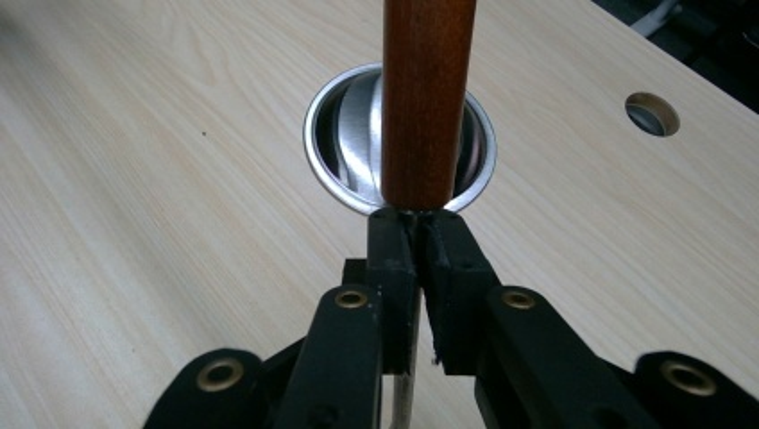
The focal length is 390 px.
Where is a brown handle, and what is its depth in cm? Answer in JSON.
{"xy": [428, 24], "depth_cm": 7.7}
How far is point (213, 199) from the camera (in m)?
0.263
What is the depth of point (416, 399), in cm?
22.4
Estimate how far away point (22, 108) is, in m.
0.279
